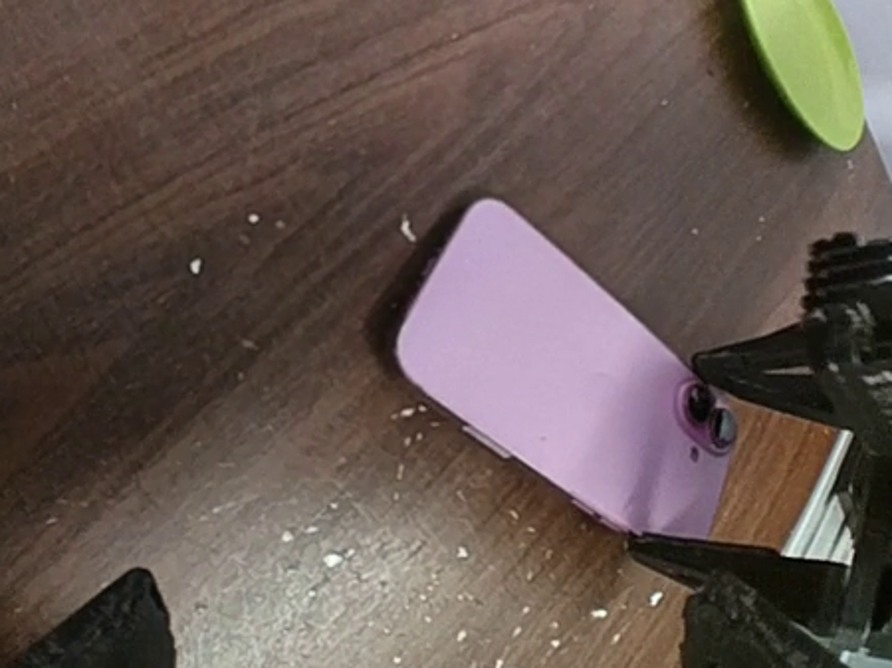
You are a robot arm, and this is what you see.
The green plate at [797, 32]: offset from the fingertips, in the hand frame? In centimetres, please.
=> 23.4 to the right / 7.7 up / 32.9 forward
